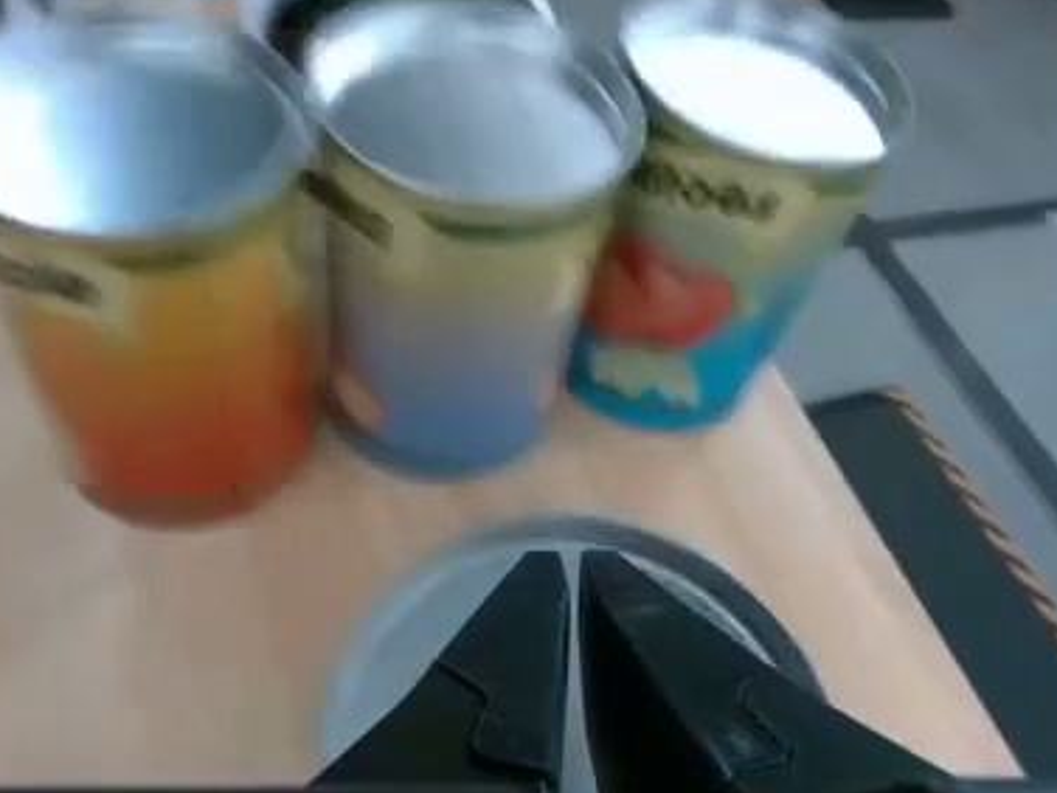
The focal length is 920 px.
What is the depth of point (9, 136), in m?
0.160
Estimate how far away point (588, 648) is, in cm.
9.5
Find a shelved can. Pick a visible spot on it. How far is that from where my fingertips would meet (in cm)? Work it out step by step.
Where the fingertips would meet: pixel (591, 606), depth ≈ 10.9 cm
Shelved can: pixel (108, 130), depth ≈ 16.5 cm
Ahead = object depth - fingertip depth = 16.5 - 10.9 = 5.6 cm
Right of the fingertips ≈ -8.1 cm
Down from the fingertips ≈ -7.6 cm
Distance = √(ahead² + right² + down²) = √(5.6² + (-8.1)² + (-7.6)²) = 12.4 cm
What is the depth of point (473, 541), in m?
0.240
